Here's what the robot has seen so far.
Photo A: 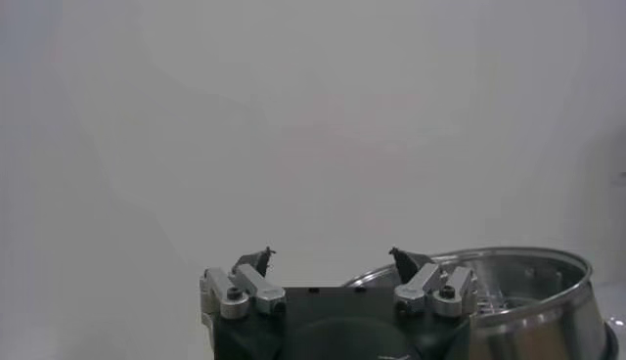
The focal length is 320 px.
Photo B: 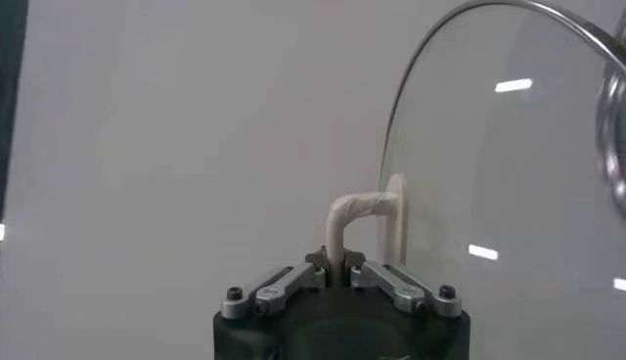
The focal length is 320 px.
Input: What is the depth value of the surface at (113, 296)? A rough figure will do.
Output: 636 millimetres
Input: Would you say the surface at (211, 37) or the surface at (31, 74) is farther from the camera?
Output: the surface at (31, 74)
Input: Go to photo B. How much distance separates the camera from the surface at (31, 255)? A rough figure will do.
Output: 738 millimetres
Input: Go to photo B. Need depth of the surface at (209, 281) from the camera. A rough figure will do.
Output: 580 millimetres
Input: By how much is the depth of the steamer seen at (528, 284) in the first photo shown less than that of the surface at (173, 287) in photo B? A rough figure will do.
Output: 151 millimetres
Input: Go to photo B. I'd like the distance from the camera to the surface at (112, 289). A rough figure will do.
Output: 633 millimetres
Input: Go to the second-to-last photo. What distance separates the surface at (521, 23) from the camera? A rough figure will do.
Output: 782 millimetres
